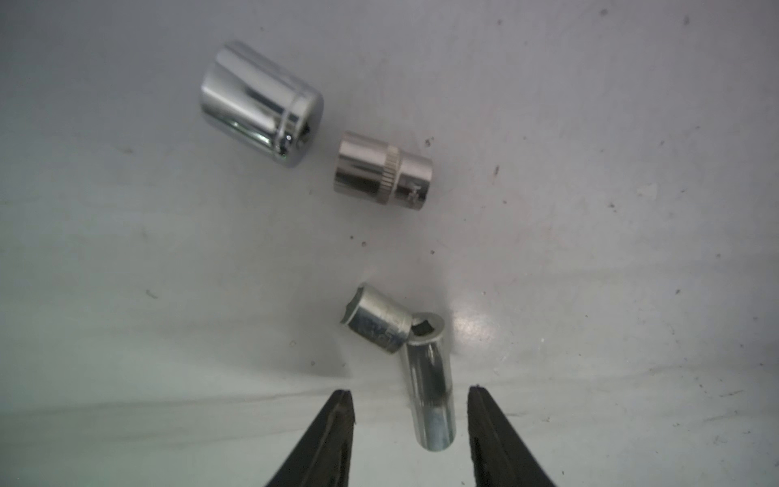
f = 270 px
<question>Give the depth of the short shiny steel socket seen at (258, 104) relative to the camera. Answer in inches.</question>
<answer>2.5 in, roughly.</answer>
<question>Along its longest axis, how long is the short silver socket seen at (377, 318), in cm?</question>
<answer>It's 2.2 cm long.</answer>
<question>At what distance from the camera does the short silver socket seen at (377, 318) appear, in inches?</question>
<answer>Maybe 3.5 in.</answer>
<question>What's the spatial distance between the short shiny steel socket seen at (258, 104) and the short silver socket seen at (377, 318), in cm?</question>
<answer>Just about 6.5 cm.</answer>
